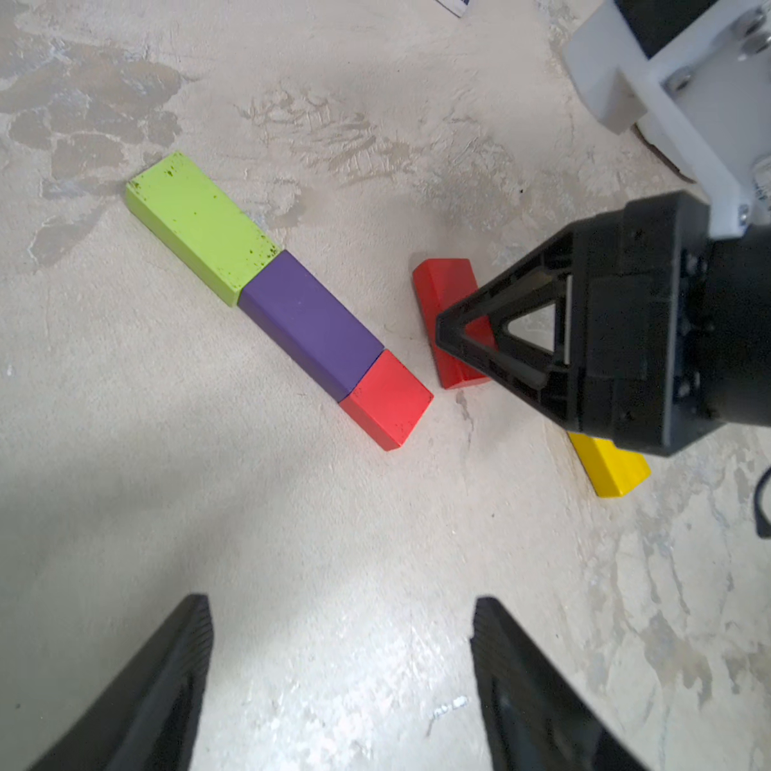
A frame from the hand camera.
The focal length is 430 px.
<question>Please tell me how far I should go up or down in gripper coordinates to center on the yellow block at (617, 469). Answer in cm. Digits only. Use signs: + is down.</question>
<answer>5.6</answer>
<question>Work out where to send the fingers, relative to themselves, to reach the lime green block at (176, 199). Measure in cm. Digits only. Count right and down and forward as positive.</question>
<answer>(-7.3, -6.8, 13.2)</answer>
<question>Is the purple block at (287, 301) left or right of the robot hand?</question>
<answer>left</answer>
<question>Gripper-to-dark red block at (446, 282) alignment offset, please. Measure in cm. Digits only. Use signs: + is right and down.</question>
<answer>(5.1, -2.7)</answer>
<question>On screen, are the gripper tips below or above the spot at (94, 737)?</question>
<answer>above</answer>
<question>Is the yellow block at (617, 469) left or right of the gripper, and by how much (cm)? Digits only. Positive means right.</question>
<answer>14.2</answer>
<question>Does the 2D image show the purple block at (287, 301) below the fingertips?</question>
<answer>no</answer>
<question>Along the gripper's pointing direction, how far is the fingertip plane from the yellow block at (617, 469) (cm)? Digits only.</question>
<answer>11.9</answer>
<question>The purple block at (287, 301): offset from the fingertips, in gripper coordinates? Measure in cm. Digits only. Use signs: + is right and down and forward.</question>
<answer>(-2.6, -3.1, 11.6)</answer>
